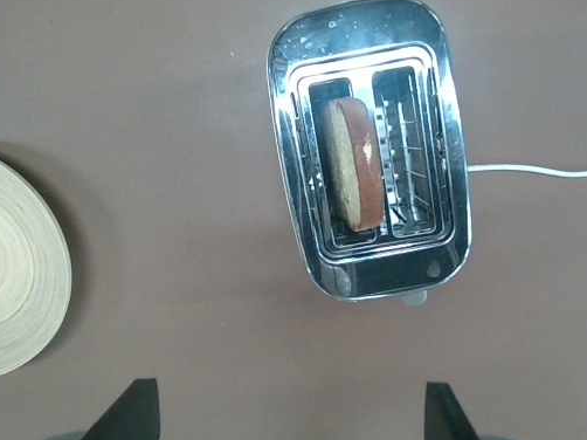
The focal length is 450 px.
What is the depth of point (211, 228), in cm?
57.6
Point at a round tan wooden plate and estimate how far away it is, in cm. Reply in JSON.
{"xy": [11, 267], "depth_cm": 57.1}
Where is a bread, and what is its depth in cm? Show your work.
Pixel: (351, 141)
Edges: (344, 99), (365, 229)
Apparent span = √((365 - 344)² + (229 - 99)²) = 132 px
Physical span ≈ 10.0 cm
Distance = focal length × physical span / apparent span = 450 × 10.0 / 132 = 34.1 cm
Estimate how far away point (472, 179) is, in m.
0.563
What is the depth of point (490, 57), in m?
0.536
